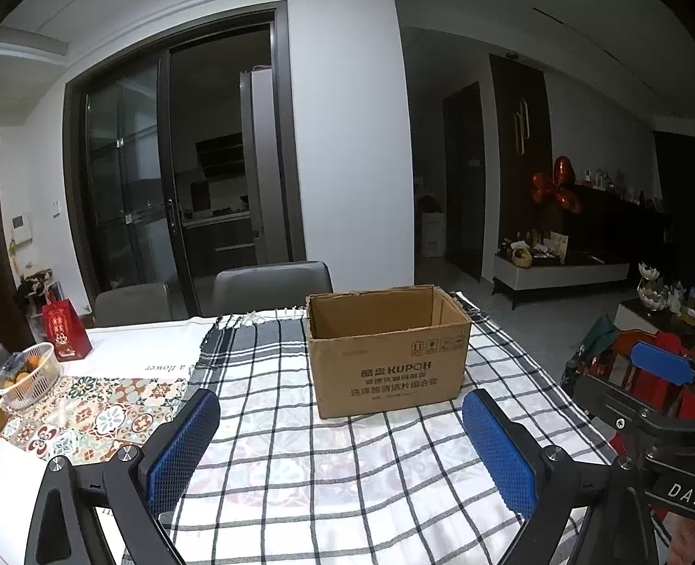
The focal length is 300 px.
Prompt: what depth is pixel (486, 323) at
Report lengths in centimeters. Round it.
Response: About 68 centimeters

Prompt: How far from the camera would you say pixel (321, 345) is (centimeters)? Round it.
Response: About 37 centimeters

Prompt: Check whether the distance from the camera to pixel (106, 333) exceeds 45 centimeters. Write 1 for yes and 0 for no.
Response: 1

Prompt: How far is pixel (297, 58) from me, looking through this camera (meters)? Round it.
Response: About 1.19 meters

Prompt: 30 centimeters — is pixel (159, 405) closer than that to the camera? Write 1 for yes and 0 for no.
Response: 0

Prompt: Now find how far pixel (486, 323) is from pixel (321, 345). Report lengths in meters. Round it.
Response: About 0.49 meters

